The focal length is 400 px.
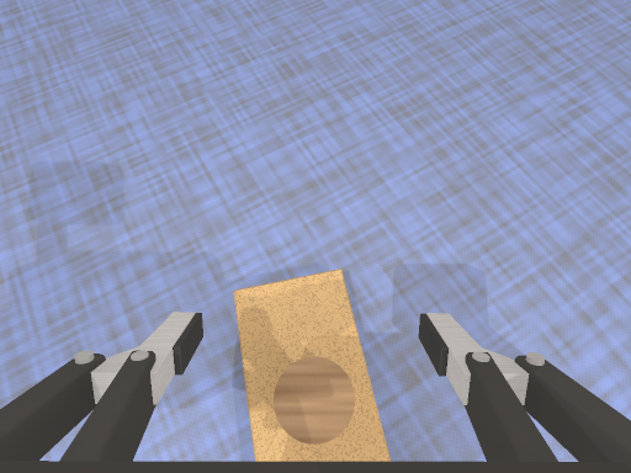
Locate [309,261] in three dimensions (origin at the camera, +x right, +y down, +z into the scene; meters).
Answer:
(-0.003, 0.015, 0.234)

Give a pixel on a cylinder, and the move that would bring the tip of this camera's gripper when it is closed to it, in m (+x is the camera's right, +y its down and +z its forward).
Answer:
(314, 400), offset (0.001, 0.029, 0.003)

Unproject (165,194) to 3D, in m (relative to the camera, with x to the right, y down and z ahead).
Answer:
(-0.096, -0.027, 0.255)

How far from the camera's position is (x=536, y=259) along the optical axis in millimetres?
234

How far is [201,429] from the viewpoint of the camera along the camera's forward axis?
0.197 meters

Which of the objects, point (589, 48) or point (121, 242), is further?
point (589, 48)

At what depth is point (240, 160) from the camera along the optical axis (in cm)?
26.6

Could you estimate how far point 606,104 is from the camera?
0.285m

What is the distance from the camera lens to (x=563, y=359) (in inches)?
8.26

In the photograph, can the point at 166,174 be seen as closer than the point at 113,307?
No

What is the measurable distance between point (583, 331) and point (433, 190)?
0.114 m

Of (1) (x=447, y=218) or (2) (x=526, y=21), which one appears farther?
(2) (x=526, y=21)

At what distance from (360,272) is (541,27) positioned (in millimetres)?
261

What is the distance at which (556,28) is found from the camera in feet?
1.048

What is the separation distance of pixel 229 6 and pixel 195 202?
19.0cm

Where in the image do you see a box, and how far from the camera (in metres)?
[290, 336], 0.195 metres

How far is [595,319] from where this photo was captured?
21.9 centimetres

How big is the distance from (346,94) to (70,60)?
215 mm

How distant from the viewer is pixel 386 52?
1.015 ft
